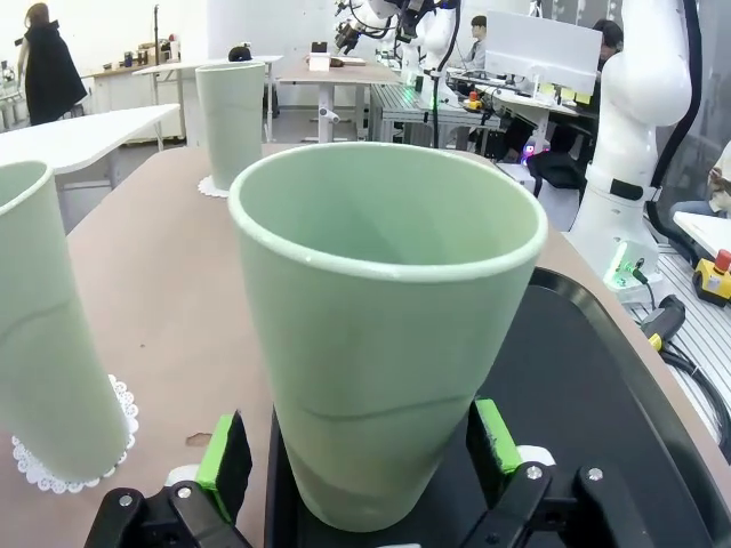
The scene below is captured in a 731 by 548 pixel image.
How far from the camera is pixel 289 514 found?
0.175 metres

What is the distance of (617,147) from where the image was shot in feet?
1.739

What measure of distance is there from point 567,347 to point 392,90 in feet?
7.709

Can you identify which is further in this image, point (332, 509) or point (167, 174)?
point (167, 174)

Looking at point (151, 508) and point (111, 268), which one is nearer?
point (151, 508)

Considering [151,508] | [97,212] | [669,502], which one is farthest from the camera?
[97,212]

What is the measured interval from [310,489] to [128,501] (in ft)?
0.294

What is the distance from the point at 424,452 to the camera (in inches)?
4.96

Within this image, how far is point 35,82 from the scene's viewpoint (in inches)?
93.14

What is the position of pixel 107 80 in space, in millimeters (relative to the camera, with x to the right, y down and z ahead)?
(-2424, -1875, 3075)

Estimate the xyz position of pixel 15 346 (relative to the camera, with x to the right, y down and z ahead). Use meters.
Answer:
(-0.134, 0.026, 0.117)

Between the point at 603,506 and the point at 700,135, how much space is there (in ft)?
14.602

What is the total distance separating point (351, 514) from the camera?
6.21 inches

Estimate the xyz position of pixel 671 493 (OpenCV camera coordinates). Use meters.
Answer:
(0.190, 0.133, 0.179)

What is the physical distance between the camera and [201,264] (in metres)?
0.363

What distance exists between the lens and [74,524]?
15.2 centimetres

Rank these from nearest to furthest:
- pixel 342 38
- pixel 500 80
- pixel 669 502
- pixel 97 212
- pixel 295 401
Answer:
pixel 295 401 → pixel 669 502 → pixel 97 212 → pixel 342 38 → pixel 500 80

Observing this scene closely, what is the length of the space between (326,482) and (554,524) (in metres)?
0.084

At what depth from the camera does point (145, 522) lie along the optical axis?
8.0 cm

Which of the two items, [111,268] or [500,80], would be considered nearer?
[111,268]

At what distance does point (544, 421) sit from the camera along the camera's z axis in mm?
233

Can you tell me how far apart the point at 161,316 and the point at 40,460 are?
0.157 m

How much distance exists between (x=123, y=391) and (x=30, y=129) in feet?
4.608
